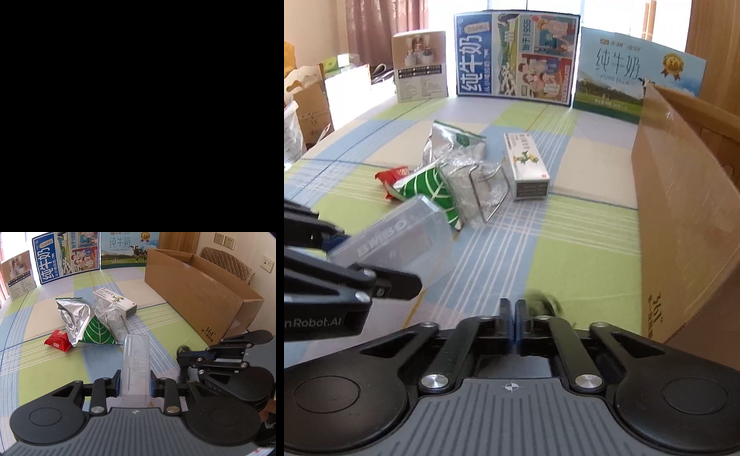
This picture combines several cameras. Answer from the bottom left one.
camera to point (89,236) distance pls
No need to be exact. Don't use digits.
Thirty-six centimetres
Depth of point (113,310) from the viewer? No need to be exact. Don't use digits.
Twenty-one centimetres
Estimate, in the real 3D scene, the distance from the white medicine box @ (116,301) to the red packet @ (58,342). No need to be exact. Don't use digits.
Sixteen centimetres
